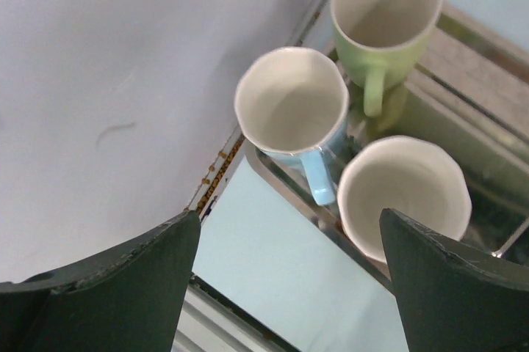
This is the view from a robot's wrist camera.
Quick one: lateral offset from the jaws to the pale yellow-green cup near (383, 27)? Looks like 90 millimeters right.
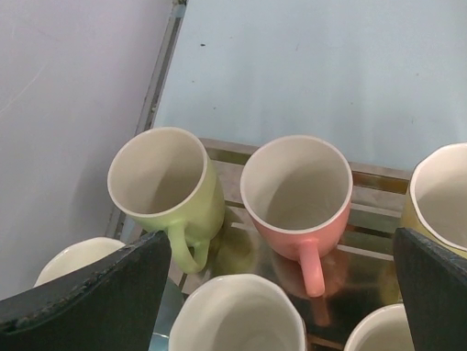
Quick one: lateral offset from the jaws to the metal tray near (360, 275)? Looks like 70 millimeters right.
